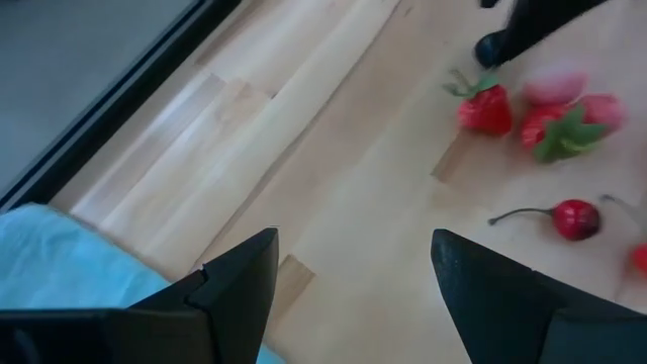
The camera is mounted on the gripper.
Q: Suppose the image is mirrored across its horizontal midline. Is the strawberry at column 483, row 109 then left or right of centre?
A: right
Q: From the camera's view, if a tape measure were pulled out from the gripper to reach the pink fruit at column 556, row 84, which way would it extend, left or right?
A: right
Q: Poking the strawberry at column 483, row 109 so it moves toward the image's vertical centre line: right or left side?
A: right
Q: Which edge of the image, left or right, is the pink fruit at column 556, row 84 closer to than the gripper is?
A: right
